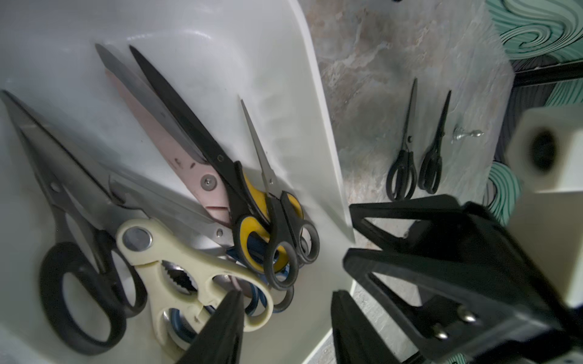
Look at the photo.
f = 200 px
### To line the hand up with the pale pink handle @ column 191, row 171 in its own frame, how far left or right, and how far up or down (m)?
Go 0.066 meters to the left and 0.032 meters up.

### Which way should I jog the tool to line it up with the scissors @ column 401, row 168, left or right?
right

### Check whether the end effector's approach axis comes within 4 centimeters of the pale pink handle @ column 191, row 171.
No.

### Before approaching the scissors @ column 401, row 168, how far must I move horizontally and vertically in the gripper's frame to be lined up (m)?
The alignment correction needed for the scissors @ column 401, row 168 in the end effector's frame is 0.170 meters to the right and 0.030 meters down.

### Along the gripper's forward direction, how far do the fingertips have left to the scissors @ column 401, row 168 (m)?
0.218 meters in the pointing direction.

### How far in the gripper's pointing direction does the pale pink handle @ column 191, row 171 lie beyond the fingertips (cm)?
6.7 centimeters ahead.

